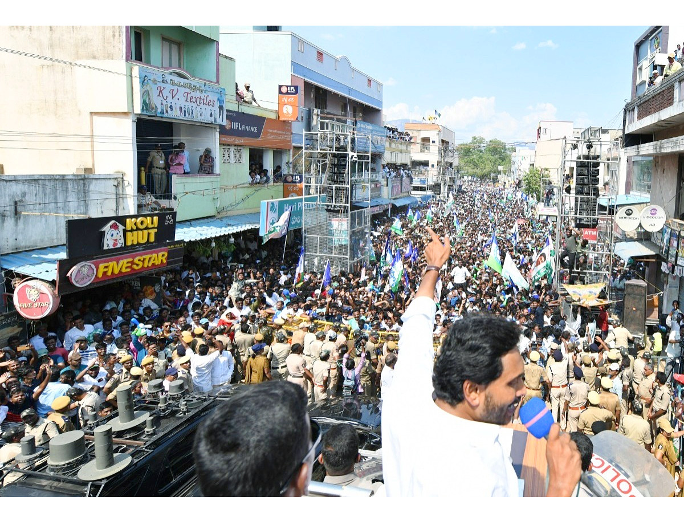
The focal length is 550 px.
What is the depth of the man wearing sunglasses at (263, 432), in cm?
141.4
